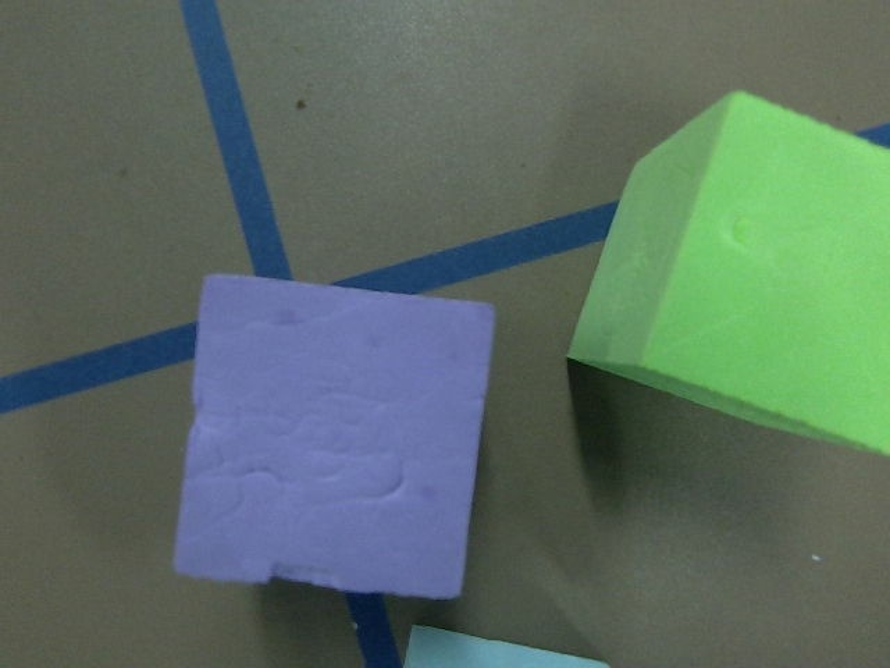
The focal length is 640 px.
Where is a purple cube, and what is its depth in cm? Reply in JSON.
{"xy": [341, 395], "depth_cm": 12.9}
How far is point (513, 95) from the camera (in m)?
0.189
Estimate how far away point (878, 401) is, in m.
0.131
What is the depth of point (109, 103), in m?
0.184
